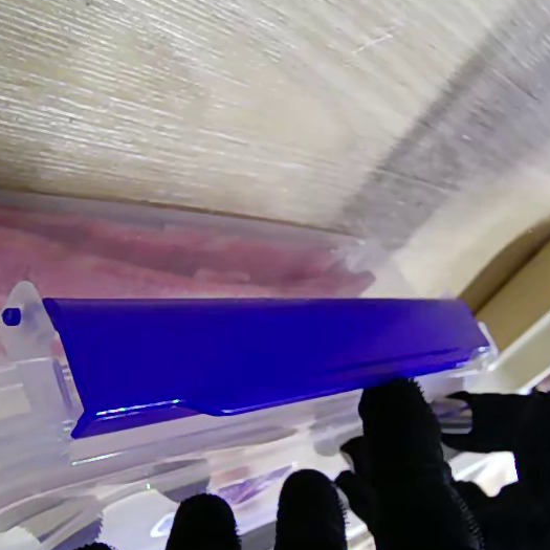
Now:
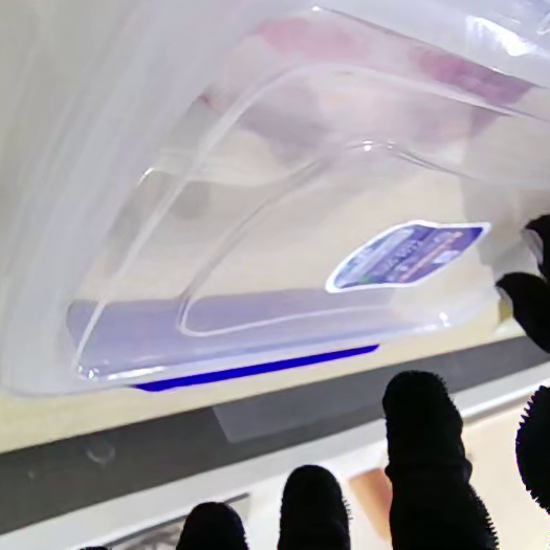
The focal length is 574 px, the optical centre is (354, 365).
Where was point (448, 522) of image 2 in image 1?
on the gripper
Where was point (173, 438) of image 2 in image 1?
out of view
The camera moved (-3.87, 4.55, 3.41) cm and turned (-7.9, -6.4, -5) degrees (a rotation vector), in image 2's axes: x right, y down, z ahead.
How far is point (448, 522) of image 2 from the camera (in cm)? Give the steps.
Same point in image 1: it moves with the camera, so can't triangulate
Depth by eye ≈ 11.6 cm
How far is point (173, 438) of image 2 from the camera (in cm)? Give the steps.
Same point in image 1: out of view, so can't triangulate
Depth by eye ≈ 51.1 cm
